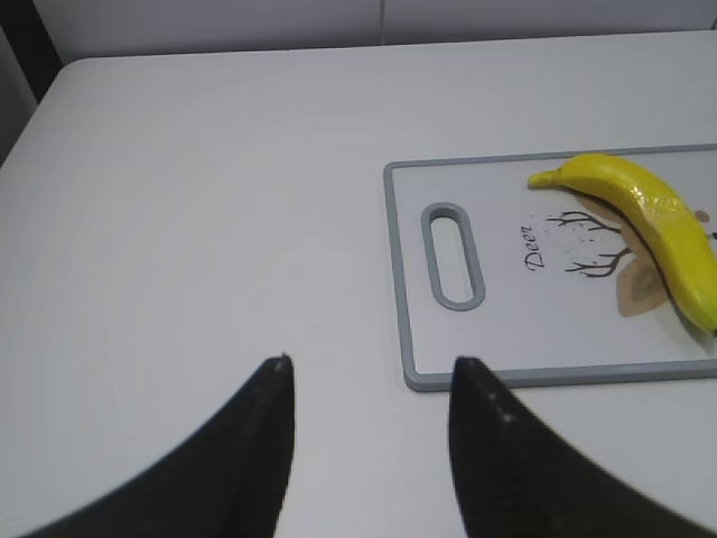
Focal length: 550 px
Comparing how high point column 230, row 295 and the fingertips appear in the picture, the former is higher.
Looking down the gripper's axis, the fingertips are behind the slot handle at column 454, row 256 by 0.316 m.
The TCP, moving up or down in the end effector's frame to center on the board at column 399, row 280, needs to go 0.099 m down.
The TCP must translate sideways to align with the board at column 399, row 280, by 0.026 m to the right.
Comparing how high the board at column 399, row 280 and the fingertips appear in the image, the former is higher.
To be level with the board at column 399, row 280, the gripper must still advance 0.296 m.
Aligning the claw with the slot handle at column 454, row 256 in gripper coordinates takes 0.071 m to the right and 0.086 m down.
